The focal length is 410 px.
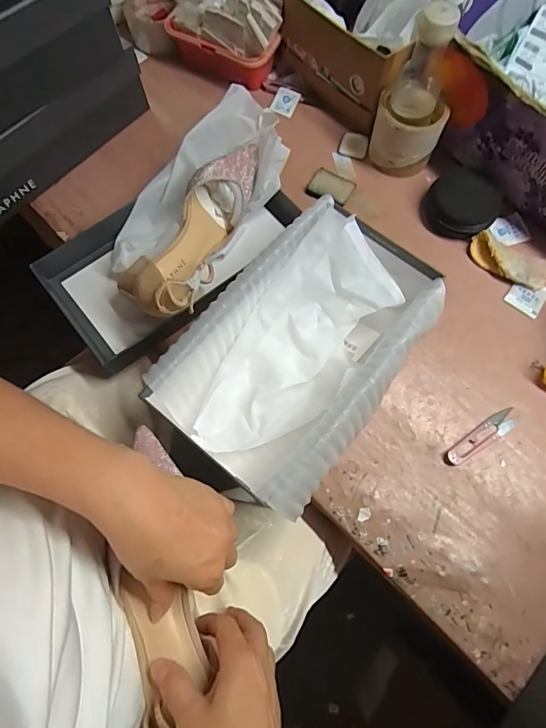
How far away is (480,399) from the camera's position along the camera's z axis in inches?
19.02

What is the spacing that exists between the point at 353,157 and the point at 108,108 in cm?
34.9

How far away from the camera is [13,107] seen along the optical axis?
18.75 inches

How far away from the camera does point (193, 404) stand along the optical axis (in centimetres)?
45.3

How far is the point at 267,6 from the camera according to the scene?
573 millimetres

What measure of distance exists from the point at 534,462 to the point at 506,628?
0.173m

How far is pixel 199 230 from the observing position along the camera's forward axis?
1.693 ft

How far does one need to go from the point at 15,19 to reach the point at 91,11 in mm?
91

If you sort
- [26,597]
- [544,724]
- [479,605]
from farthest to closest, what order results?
[479,605] > [544,724] > [26,597]

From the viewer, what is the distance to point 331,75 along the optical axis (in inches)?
23.39

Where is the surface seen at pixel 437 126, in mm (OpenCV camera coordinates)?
(213, -306, 519)

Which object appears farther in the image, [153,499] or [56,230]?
[56,230]

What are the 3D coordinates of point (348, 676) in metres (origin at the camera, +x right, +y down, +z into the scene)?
(0.179, 0.735, 0.975)

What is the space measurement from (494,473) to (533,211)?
0.354 m

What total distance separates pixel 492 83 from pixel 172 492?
569 millimetres

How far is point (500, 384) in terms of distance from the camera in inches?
19.20

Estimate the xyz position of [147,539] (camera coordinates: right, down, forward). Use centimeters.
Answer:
(-8.2, 11.5, 27.8)

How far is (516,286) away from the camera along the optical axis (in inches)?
20.51

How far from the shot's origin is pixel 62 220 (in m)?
0.573

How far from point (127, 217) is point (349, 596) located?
1001 millimetres

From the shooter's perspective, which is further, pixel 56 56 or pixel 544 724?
pixel 56 56

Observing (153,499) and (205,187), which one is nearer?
(153,499)

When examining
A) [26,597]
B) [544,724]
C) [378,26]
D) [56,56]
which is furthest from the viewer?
[378,26]
